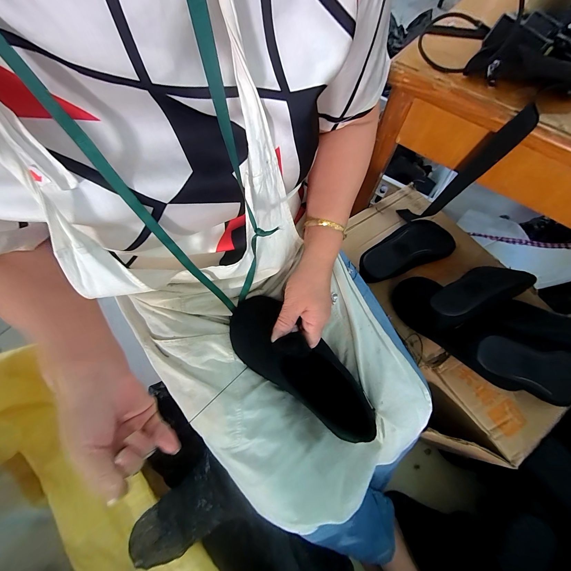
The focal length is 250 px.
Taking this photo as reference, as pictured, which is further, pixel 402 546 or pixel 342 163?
pixel 402 546

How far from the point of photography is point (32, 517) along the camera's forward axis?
0.62m

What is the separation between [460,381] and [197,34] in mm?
602

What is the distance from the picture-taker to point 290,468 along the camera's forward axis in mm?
321

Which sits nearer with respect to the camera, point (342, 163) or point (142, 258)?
point (142, 258)

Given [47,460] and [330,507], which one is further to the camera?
[47,460]

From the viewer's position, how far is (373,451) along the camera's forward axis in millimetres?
375

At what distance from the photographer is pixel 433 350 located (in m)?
0.51

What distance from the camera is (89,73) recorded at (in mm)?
135

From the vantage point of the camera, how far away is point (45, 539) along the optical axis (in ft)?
2.02

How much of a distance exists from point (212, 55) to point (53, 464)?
771 millimetres

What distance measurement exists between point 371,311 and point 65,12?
40.1cm

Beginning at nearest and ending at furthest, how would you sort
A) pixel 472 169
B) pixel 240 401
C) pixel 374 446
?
pixel 240 401 < pixel 374 446 < pixel 472 169

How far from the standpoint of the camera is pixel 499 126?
35.8 cm

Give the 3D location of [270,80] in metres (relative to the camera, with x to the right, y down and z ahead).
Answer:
(-0.010, -0.139, 0.172)

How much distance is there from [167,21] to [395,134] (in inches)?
18.32

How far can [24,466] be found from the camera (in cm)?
63.9

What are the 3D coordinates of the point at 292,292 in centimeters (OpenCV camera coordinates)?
(0.9, 0.8, 31.7)

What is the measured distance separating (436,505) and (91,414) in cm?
79.9

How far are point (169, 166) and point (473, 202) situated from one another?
1.21 m

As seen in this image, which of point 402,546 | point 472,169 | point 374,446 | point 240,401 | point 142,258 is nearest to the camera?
point 142,258

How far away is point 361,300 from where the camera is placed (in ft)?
1.31

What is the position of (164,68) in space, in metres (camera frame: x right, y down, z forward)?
(-0.067, -0.120, 0.140)
